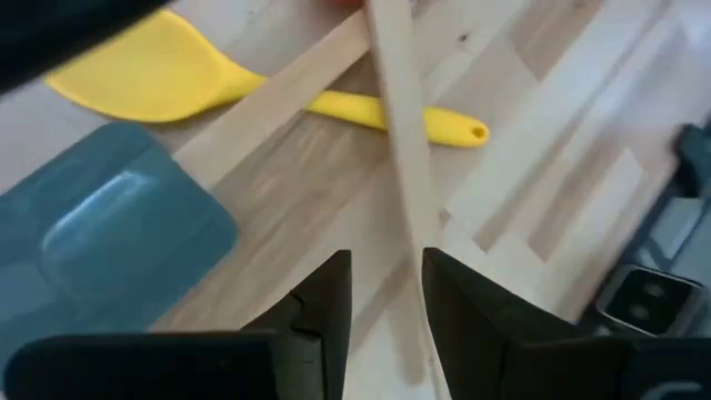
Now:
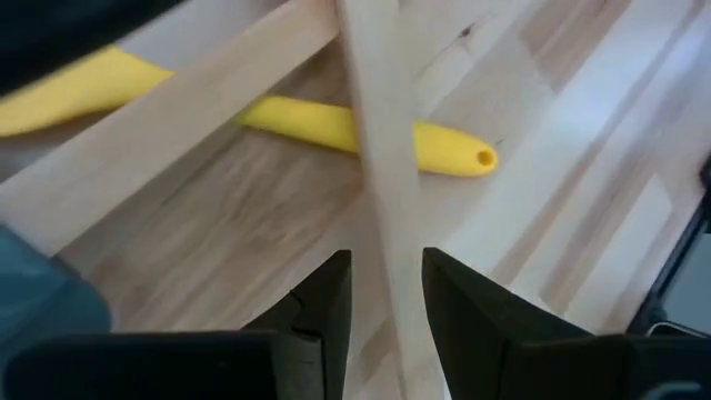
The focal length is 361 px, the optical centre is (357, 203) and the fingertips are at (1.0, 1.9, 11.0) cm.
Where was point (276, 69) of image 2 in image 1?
[329, 73]
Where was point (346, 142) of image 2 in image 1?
[376, 123]
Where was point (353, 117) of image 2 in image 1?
[382, 104]
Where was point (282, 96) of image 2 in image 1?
[334, 90]
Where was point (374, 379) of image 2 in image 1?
[396, 303]
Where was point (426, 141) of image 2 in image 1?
[433, 121]
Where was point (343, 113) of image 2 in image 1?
[375, 102]
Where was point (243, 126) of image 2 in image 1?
[307, 111]
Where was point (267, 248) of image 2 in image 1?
[323, 196]
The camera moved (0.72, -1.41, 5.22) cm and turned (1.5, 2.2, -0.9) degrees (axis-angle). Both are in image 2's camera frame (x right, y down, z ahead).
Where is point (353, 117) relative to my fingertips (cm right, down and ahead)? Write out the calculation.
Same point in image 1: (382, 104)
Lens distortion: small
Without the rotation = (382, 104) rotated by (-1.5, -2.2, 0.9) degrees = (369, 115)
Disparity in x = 369 - 353 = 16 px
Pixels from centre = 369 - 357 = 12 px
Depth = (focal length * move right - pixels from centre * move ahead) / disparity = (361 * 0.72 - 12 * 5.22) / 16 = (259.92 - 62.64) / 16 = 197.28 / 16 = 12.3 cm
Right of the camera = (x - centre x) * depth / focal length = (353 - 357) * 12.3 / 361 = -0.1 cm
Down from the camera = (y - centre y) * depth / focal length = (117 - 203) * 12.3 / 361 = -2.9 cm
From the fingertips = (right, down, depth) - fingertips = (-0.1, -2.9, 12.3) - (1.0, 1.9, 11.0) = (-1.1, -4.8, 1.3) cm
Would closing now pinch that exact spot? no
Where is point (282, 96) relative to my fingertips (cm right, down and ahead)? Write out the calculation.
Same point in image 1: (334, 90)
Lens distortion: small
Without the rotation = (334, 90) rotated by (-1.5, -2.2, 0.9) degrees = (322, 100)
Disparity in x = 322 - 282 = 40 px
Pixels from centre = 322 - 357 = -35 px
Depth = (focal length * move right - pixels from centre * move ahead) / disparity = (361 * 0.72 - (-35) * 5.22) / 40 = (259.92 - (-182.7)) / 40 = 442.62 / 40 = 11.1 cm
Right of the camera = (x - centre x) * depth / focal length = (282 - 357) * 11.1 / 361 = -2.3 cm
Down from the camera = (y - centre y) * depth / focal length = (96 - 203) * 11.1 / 361 = -3.3 cm
From the fingertips = (right, down, depth) - fingertips = (-2.3, -3.3, 11.1) - (1.0, 1.9, 11.0) = (-3.3, -5.2, 0.1) cm
Would closing now pinch that exact spot? no
